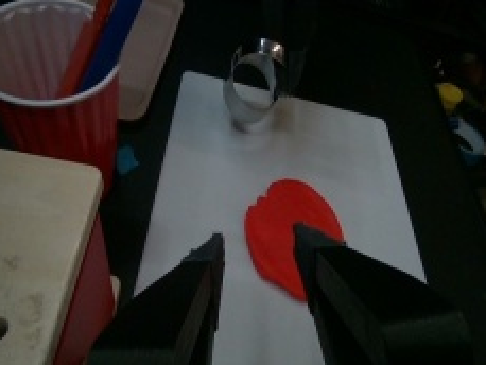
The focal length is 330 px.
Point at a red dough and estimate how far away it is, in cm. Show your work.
Pixel: (287, 202)
Edge pixels: (262, 277), (316, 193)
Apparent size = √((316 - 262)² + (277 - 193)²) = 100 px
Actual size ≈ 9.4 cm
Distance = focal length × actual size / apparent size = 330 × 9.4 / 100 = 31.0 cm
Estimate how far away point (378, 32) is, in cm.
55.4
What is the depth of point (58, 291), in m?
0.14
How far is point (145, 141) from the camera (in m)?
0.34
